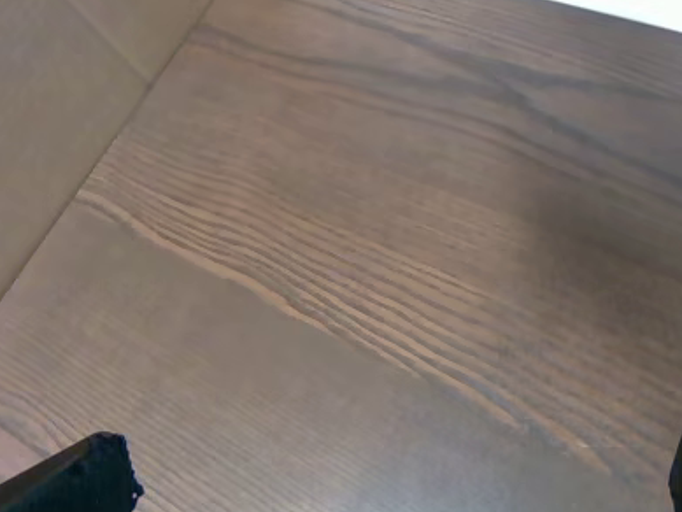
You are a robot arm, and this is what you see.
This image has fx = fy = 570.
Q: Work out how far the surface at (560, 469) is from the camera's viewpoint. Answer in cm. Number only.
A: 36.3
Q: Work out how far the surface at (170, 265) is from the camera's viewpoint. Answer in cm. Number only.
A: 50.3
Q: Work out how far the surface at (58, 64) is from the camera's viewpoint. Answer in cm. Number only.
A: 50.1
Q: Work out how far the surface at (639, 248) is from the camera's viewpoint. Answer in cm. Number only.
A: 39.9
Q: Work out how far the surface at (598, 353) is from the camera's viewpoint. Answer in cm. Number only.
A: 38.1
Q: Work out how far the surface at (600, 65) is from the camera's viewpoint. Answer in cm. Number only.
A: 46.1
